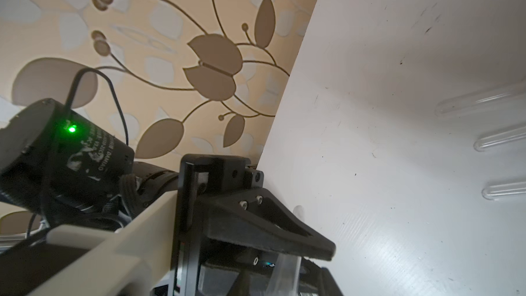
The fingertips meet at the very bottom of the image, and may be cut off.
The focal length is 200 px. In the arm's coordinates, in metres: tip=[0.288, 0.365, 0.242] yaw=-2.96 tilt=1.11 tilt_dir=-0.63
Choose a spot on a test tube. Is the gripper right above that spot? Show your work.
Test tube: at (460, 105)
Spot straight below the gripper: (444, 248)
Offset right in the picture ~ 0.041 m
Offset up in the picture ~ 0.150 m
Picture right, in the arm's axes = (cos(yaw), sin(yaw)) = (cos(-2.96), sin(-2.96)) = (-0.984, -0.181)
Picture up, in the arm's axes = (-sin(yaw), cos(yaw)) = (0.181, -0.984)
Move = offset right * picture right + offset up * picture up = 0.041 * (-0.984, -0.181) + 0.150 * (0.181, -0.984) = (-0.013, -0.155) m
Target = tip + move = (0.288, 0.365) + (-0.013, -0.155) = (0.275, 0.210) m
Distance to move = sqrt((-0.013)**2 + (-0.155)**2) = 0.156 m
Lined up (within 0.02 m)? 0.156 >= 0.02, so no
